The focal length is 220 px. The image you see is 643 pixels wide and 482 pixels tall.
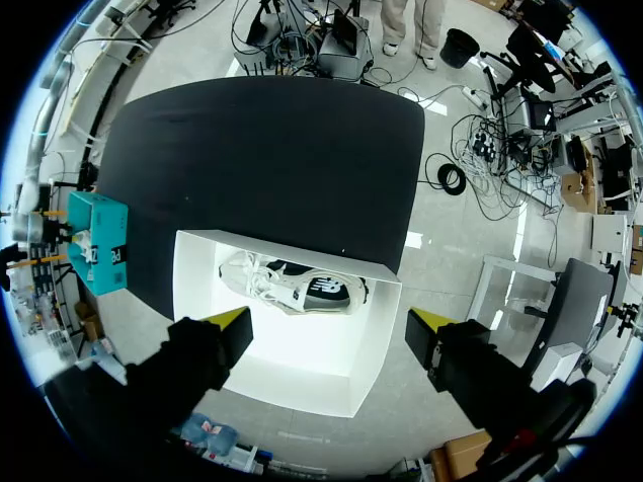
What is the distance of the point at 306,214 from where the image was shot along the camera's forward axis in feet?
1.405

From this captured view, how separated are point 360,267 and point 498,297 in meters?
1.428

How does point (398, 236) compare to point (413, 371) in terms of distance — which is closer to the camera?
point (398, 236)

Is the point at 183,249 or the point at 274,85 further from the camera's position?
the point at 274,85

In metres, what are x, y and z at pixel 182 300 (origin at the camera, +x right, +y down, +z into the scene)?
(-0.273, 0.117, 0.344)

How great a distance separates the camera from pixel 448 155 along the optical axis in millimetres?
1090

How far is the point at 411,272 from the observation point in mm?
1185

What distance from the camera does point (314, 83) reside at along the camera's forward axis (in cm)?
40.1

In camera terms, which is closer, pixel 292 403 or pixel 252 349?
pixel 292 403

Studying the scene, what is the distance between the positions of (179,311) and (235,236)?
0.635 feet

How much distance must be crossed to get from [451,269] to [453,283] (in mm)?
93

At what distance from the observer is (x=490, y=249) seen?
1122 millimetres

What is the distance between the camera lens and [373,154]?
1.332ft

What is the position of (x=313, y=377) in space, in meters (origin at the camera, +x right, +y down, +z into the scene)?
(-0.021, 0.327, 0.437)

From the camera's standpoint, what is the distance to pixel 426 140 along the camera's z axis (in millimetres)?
1097

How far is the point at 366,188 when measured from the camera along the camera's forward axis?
413mm

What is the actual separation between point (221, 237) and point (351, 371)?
0.419m
